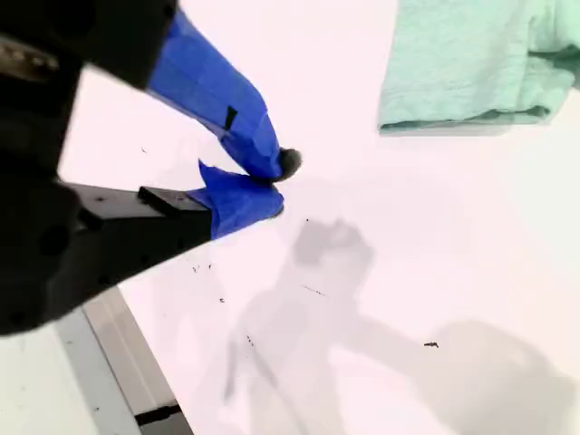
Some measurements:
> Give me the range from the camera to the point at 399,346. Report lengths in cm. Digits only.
13.4
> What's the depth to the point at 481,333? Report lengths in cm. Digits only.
11.8
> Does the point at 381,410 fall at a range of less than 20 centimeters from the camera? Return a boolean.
true
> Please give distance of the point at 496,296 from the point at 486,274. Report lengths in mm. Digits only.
8
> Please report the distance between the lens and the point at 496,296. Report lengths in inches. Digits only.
4.6
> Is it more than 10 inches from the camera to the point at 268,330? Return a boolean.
false
